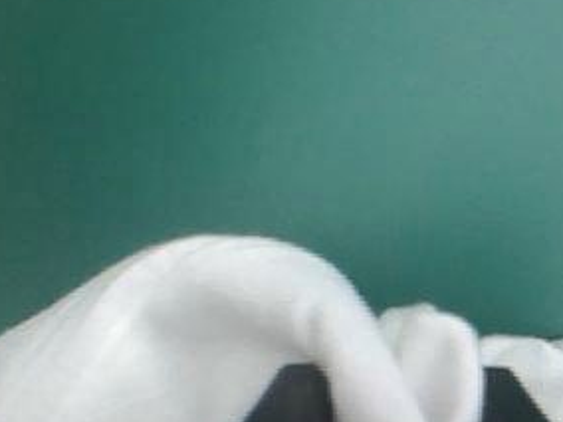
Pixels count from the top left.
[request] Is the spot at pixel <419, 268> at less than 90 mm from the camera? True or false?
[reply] False.
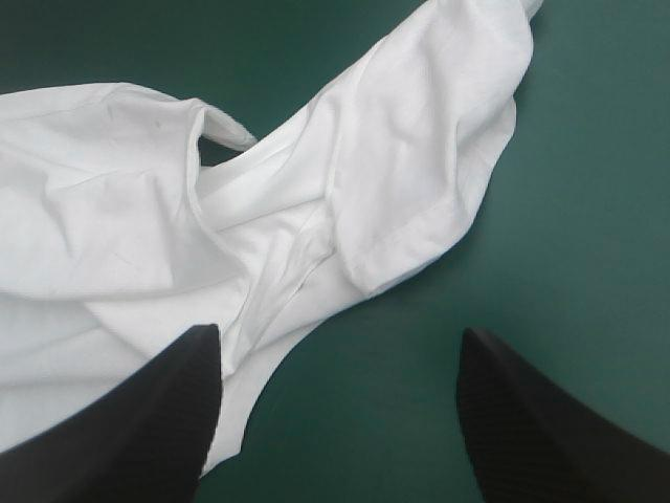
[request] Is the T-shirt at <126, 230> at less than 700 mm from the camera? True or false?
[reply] True.
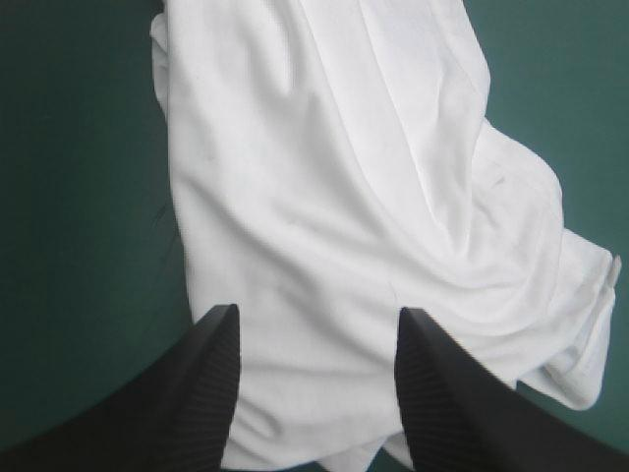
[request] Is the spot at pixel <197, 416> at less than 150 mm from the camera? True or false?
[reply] True.
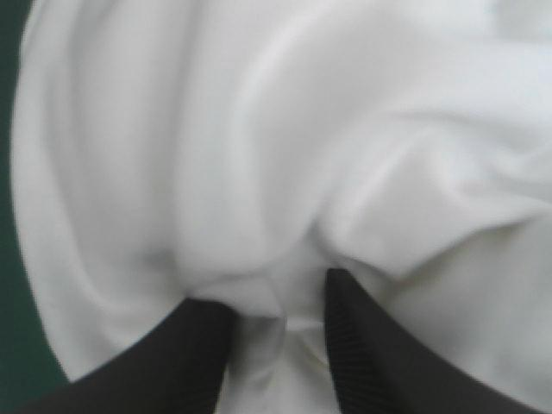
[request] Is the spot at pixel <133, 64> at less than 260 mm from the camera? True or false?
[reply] True.
